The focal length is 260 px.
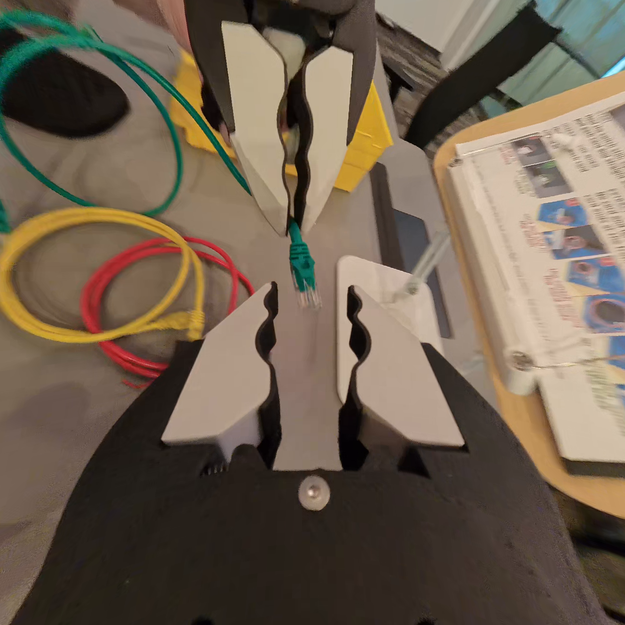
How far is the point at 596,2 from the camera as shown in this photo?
347.7 cm

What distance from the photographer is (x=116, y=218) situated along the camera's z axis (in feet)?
0.895

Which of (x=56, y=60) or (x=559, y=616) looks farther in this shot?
(x=56, y=60)

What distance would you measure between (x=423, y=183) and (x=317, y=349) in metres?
0.497

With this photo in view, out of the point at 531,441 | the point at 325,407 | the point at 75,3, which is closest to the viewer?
the point at 531,441

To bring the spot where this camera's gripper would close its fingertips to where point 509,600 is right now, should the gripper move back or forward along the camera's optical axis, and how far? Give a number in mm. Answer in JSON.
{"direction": "back", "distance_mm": 114}

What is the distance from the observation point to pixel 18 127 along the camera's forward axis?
28.8 cm

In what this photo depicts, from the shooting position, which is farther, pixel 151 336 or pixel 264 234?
pixel 264 234

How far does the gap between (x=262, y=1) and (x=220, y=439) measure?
175mm

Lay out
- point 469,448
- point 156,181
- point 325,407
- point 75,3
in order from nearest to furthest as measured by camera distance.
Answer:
1. point 469,448
2. point 325,407
3. point 156,181
4. point 75,3

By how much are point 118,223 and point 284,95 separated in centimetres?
25.0

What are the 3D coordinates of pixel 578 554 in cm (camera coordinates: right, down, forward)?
(124.0, 112.6, 122.2)

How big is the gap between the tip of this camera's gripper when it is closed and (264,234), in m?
0.231

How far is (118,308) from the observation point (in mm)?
249

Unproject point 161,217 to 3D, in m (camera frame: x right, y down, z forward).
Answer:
(-0.177, -0.111, 0.308)

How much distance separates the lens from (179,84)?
30.1 cm

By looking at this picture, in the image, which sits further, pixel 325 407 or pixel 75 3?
pixel 75 3

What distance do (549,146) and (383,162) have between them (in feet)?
1.238

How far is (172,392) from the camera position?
7.3 cm

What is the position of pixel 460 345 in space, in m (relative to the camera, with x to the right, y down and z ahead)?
(0.231, 0.051, 0.408)

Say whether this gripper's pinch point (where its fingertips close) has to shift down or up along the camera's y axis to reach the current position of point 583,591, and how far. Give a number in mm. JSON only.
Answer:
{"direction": "down", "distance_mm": 60}

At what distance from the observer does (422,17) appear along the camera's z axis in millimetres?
3665

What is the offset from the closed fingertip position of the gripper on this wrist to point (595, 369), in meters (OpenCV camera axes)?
(0.165, 0.048, 0.001)

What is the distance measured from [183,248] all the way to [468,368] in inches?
11.90

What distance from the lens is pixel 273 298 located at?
123 millimetres

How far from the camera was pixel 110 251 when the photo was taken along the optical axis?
26.9 cm

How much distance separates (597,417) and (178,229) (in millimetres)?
386
